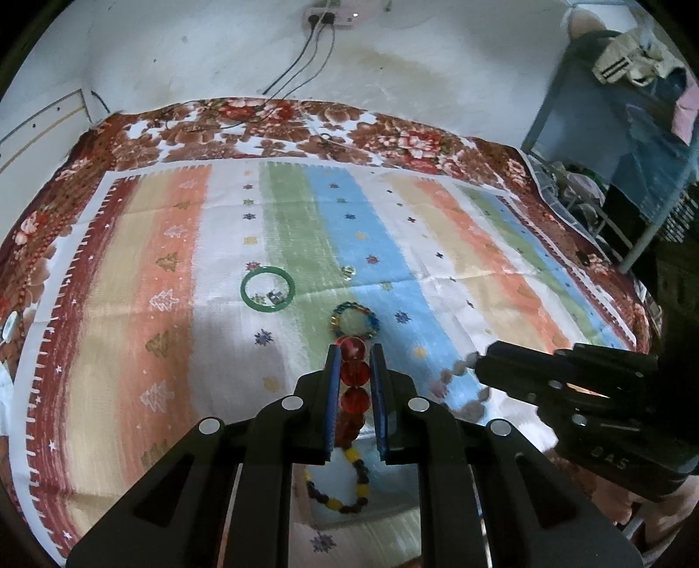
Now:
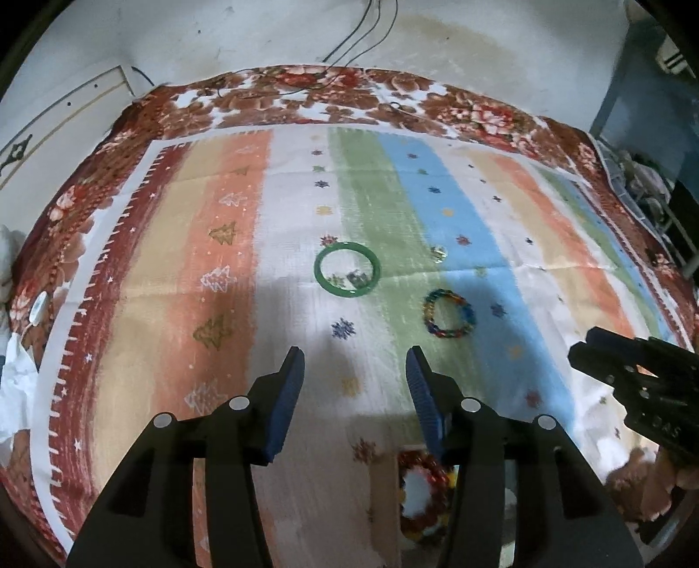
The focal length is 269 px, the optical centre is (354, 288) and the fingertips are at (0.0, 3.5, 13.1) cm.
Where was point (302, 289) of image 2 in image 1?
[230, 307]
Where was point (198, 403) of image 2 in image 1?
[151, 401]
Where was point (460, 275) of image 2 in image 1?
[367, 289]
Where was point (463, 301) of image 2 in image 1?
[368, 311]
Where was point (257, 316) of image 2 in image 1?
[195, 330]
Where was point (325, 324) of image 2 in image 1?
[249, 334]
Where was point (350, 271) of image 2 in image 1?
[269, 291]
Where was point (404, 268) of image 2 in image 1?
[316, 286]
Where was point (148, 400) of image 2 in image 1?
[111, 401]
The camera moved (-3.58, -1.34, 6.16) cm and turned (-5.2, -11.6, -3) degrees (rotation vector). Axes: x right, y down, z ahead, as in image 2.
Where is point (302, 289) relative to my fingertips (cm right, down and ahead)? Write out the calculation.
Same point in image 1: (230, 307)
Lens distortion: too large to triangulate
Depth ≈ 28.1 cm
Right of the camera = (x − centre x) × depth / focal length = (302 − 354) × 28.1 / 269 = -5.4 cm
Down from the camera = (y − centre y) × depth / focal length = (289 − 288) × 28.1 / 269 = 0.1 cm
Offset = (right, down, depth) − fingertips = (-5.4, 0.1, 28.1) − (0.0, 3.5, 13.1) = (-5.4, -3.4, 15.0) cm
Between the fingers? no
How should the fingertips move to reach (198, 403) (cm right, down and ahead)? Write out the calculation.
Same point in image 1: (151, 401)
Lens distortion: too large to triangulate
Depth ≈ 19.1 cm
Right of the camera ≈ -13.6 cm
Down from the camera ≈ 10.1 cm
Offset = (right, down, depth) − fingertips = (-13.6, 10.1, 19.1) − (0.0, 3.5, 13.1) = (-13.6, 6.6, 6.0) cm
Between the fingers? no
